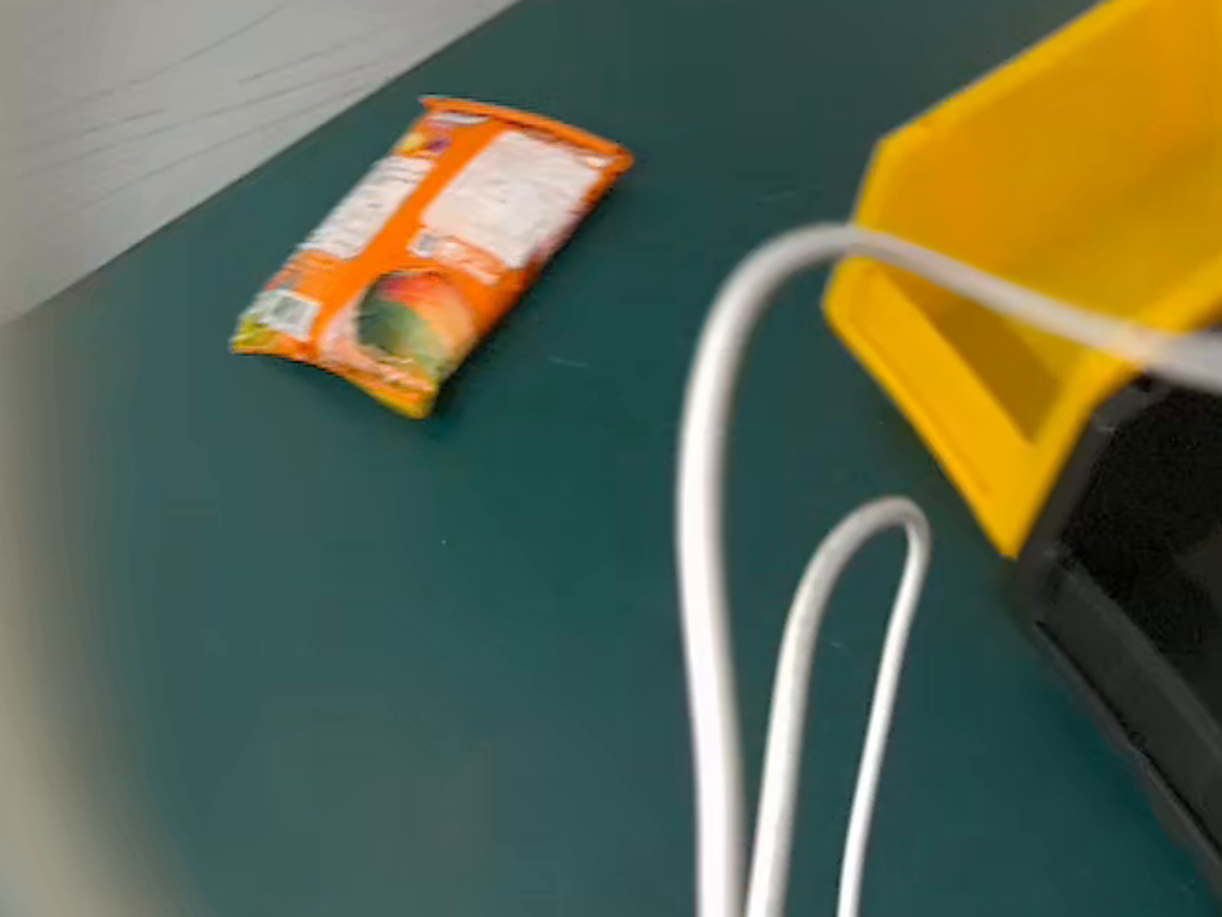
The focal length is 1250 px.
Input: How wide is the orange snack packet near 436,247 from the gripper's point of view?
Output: 15.4 centimetres
